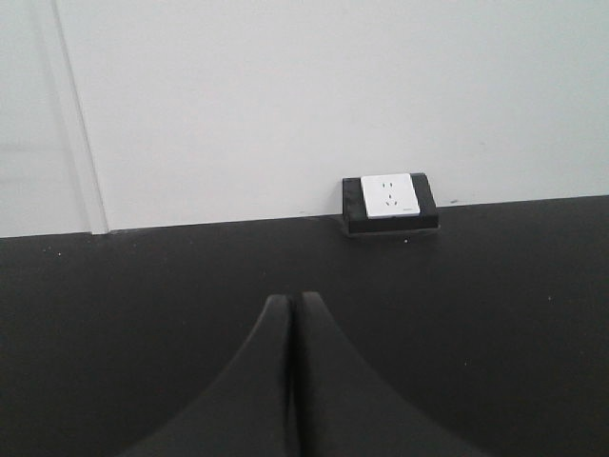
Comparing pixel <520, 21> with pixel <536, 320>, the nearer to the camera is pixel <536, 320>.
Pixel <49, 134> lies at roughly 77.1 cm from the camera.
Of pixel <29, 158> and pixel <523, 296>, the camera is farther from pixel <29, 158>.
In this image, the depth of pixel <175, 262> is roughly 70.7 cm.
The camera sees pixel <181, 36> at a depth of 72.3 cm.
